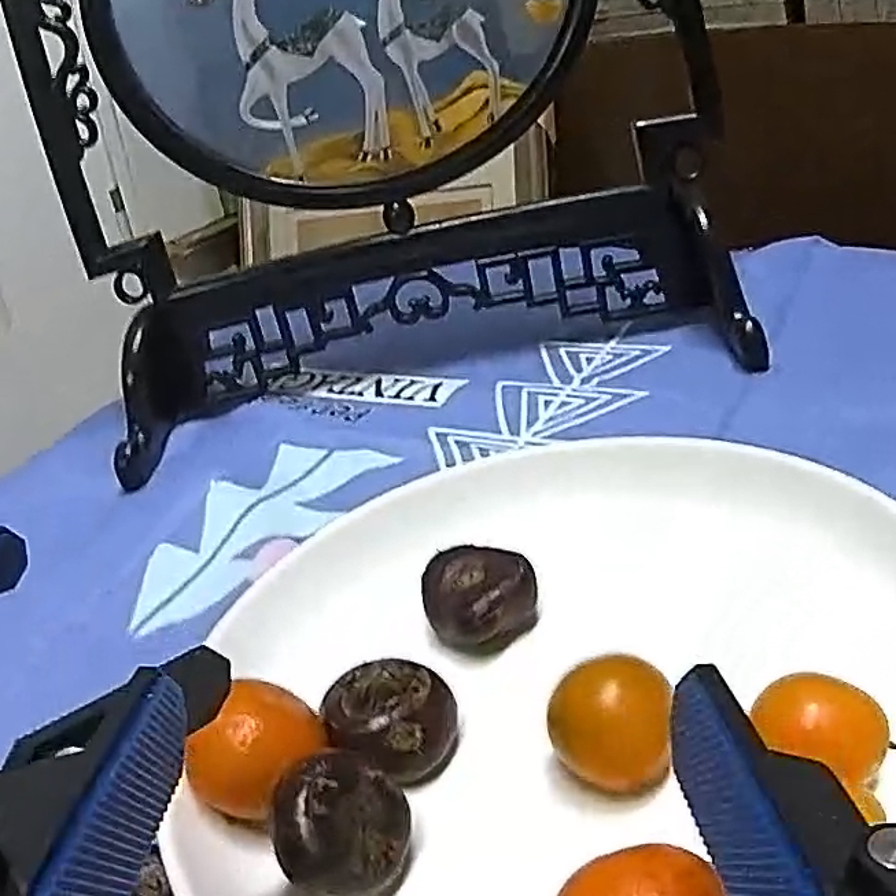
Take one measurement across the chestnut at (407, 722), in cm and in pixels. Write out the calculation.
Real size ~ 4.1 cm
Opposite edges: (337, 678), (452, 751)
Size in the image = sqrt((452 - 337)**2 + (751 - 678)**2) = 136 px
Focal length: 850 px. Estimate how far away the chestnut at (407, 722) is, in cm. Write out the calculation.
Distance = focal length * real size / size in the image = 850 * 4.1 / 136 = 25.6 cm
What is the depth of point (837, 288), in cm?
50.5
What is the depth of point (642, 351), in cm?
49.8
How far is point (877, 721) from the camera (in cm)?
18.8
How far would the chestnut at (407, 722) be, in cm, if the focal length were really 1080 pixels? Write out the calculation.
Distance = focal length * real size / size in the image = 1080 * 4.1 / 136 = 32.6 cm
